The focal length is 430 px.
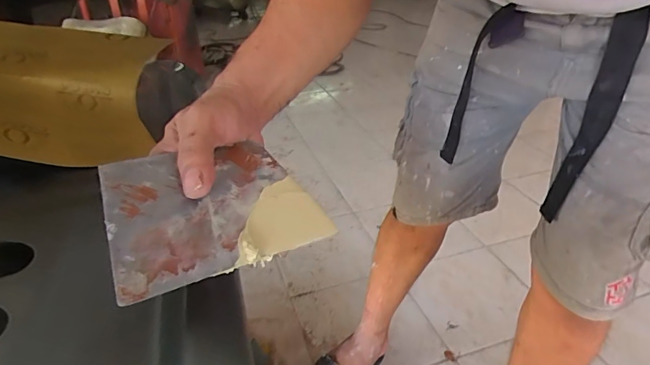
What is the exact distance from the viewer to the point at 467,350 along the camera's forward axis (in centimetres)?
97.1

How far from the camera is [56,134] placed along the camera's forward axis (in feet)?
1.349

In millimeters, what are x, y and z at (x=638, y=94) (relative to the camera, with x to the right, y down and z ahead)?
(316, -90, 435)

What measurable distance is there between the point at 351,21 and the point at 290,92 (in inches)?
3.97

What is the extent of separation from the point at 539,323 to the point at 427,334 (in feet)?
1.537

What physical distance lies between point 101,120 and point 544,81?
0.501m

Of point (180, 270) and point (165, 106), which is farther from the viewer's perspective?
point (165, 106)

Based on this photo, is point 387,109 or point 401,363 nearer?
point 401,363

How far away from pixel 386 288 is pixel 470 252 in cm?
56.3

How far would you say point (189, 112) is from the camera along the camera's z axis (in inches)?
11.95

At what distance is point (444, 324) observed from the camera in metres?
1.028

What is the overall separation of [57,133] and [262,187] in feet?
0.801

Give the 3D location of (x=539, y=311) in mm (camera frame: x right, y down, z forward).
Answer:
(284, 171, 570)

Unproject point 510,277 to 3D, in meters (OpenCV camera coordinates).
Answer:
(0.506, 0.258, 1.173)

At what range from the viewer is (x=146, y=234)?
0.810 ft

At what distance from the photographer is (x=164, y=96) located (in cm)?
57.3

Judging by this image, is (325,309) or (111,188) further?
(325,309)

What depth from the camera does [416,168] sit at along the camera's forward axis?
643mm

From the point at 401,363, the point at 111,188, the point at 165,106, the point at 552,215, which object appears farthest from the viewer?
the point at 401,363

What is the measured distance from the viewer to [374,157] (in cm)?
202.3

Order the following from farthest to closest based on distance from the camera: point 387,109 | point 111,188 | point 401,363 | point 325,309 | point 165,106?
point 387,109
point 325,309
point 401,363
point 165,106
point 111,188

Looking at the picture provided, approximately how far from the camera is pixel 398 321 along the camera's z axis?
1.023m

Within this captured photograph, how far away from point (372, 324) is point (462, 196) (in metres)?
0.360
